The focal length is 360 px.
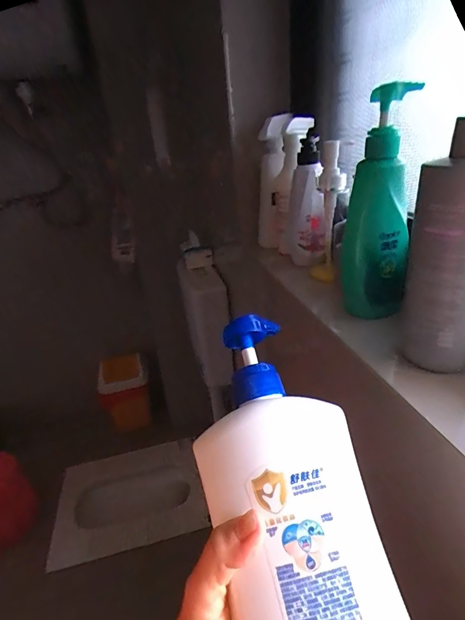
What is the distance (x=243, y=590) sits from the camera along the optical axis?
0.189 meters

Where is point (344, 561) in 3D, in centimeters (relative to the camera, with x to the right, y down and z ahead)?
(5.8, 13.2, 18.9)

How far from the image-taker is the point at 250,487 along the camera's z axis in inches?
8.20

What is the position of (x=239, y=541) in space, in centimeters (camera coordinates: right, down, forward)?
(0.3, 11.9, 18.5)

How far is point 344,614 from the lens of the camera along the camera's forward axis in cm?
17.8

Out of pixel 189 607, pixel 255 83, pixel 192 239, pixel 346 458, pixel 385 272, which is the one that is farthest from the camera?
pixel 192 239

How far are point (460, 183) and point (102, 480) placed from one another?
1784 mm

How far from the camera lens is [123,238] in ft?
4.548

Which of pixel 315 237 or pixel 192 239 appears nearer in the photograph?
pixel 315 237

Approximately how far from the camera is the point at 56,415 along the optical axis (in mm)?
1690

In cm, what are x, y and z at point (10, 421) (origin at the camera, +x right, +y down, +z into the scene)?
(-104.0, 52.2, 168.7)

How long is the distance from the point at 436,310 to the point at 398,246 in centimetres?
12.1

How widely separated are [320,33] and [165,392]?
142.8 cm

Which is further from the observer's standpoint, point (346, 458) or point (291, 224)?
point (291, 224)

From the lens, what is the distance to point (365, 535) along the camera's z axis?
0.199m

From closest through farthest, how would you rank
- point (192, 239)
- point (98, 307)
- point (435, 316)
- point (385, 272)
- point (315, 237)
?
point (435, 316) → point (385, 272) → point (315, 237) → point (192, 239) → point (98, 307)

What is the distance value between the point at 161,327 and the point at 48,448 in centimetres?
77.2

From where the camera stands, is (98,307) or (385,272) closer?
(385,272)

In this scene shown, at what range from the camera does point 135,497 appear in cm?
162.8

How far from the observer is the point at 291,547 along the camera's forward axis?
19.2cm

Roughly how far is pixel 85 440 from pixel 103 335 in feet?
1.616

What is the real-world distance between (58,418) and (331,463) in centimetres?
176.3

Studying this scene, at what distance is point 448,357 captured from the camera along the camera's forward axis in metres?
0.344
